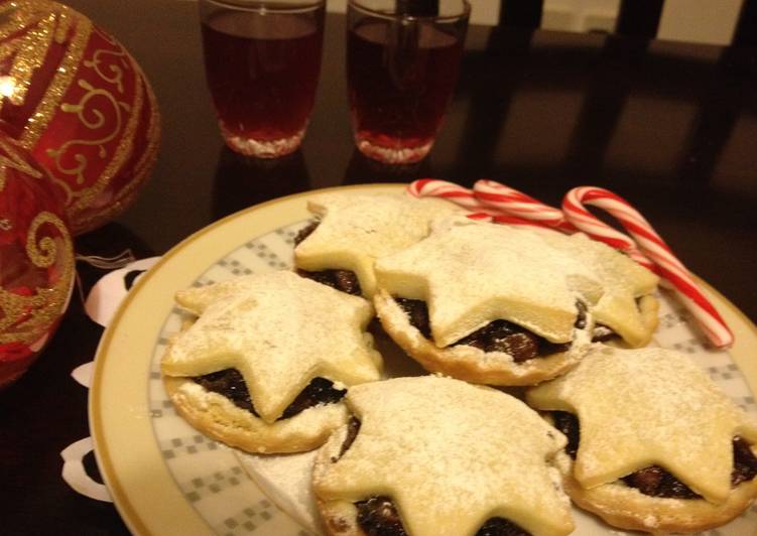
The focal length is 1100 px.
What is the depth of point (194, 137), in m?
0.43
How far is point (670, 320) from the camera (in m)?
0.34
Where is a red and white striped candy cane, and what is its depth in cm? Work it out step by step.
Location: (647, 253)
Edge pixels: (573, 188), (732, 336)
Span in the image = sqrt((732 - 573)**2 + (336 - 188)**2) = 217 px
Real span ~ 7.0 cm
Depth = focal length * real span / span in the image = 1100 * 7.0 / 217 = 35.5 cm
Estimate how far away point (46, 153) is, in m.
0.31
